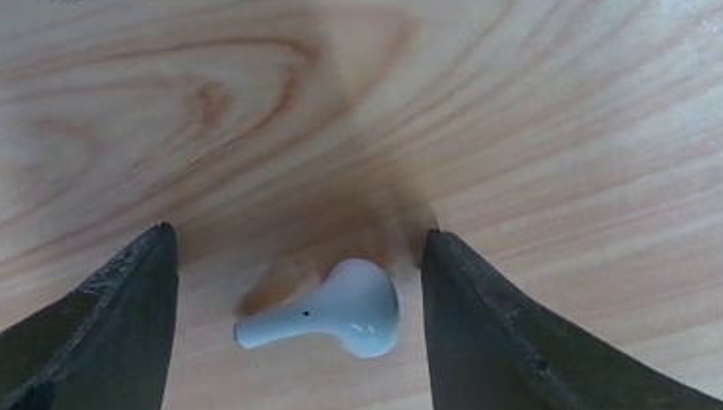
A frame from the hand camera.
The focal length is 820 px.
How far away does point (x=112, y=82) sit from the point where this was shot?
(a) 6 centimetres
(b) 14 centimetres
Answer: (b) 14 centimetres
What distance separates point (x=68, y=4) from the camera?
(a) 13 centimetres
(b) 4 centimetres
(c) 7 centimetres
(d) 2 centimetres
Answer: (a) 13 centimetres
Is point (x=529, y=375) more distant from the camera than 5 centimetres?
(a) Yes
(b) No
Answer: (a) Yes
the camera and point (x=278, y=276) more than 8 centimetres apart?
(a) Yes
(b) No
Answer: (a) Yes
I want to know how far point (x=384, y=397) is from the camera.
(a) 17 centimetres
(b) 8 centimetres
Answer: (a) 17 centimetres
What's the range from the camera to point (x=151, y=51)?
(a) 14 centimetres
(b) 42 centimetres
(c) 75 centimetres
(d) 24 centimetres
Answer: (a) 14 centimetres
Length of the straight line joining point (x=529, y=375) and point (x=278, y=276)?
(a) 16 centimetres
(b) 8 centimetres
(c) 33 centimetres
Answer: (b) 8 centimetres
How much distance separates the camera from point (x=387, y=214)?
(a) 31 centimetres
(b) 63 centimetres
(c) 15 centimetres
(d) 7 centimetres
Answer: (c) 15 centimetres
